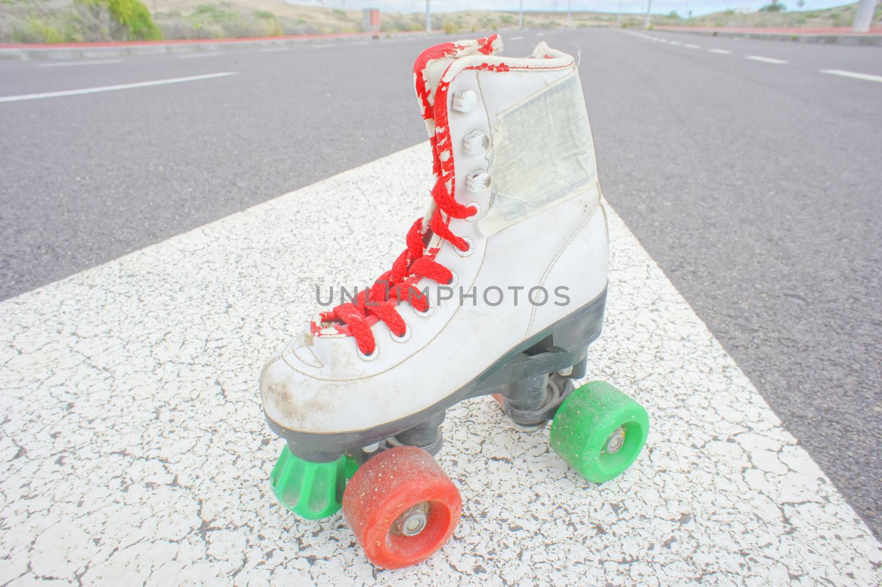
The white tape patch on boot measures 63 mm across.
The longest measurement of the white tape patch on boot is around 98 mm.
Physically, the vintage roller skate is about 290 mm in length.
